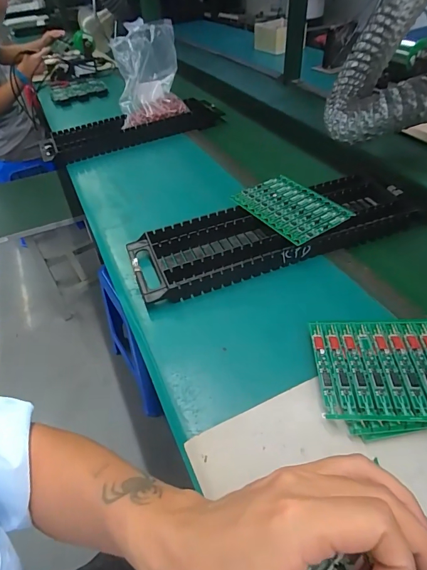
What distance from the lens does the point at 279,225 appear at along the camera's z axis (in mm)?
541

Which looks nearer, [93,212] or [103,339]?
[93,212]

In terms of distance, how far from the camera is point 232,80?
4.141ft

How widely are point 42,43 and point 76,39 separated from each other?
0.28 m

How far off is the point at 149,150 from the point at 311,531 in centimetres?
83.4

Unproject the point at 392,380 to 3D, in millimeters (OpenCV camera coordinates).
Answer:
(183, 97, 378)

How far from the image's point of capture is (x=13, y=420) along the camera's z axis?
0.33 m

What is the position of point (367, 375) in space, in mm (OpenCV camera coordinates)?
(161, 94, 384)

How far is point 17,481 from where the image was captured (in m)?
0.29

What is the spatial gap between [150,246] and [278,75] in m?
0.98

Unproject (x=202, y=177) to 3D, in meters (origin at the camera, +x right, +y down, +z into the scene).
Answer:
(-0.022, -0.221, 0.736)

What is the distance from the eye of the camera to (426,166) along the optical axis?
0.72m

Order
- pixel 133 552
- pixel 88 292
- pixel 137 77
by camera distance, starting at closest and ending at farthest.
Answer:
pixel 133 552 < pixel 137 77 < pixel 88 292

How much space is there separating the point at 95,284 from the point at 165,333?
1.07 meters

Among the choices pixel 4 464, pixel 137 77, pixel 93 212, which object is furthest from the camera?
pixel 137 77

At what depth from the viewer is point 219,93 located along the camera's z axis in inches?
46.66

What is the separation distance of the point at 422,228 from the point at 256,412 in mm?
424

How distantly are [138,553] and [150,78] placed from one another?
3.193 feet

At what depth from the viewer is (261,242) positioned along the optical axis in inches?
21.10

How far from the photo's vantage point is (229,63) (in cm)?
138.3

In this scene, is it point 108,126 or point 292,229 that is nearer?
point 292,229

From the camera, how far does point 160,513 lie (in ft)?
0.75

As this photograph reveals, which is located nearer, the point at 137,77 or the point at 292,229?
the point at 292,229
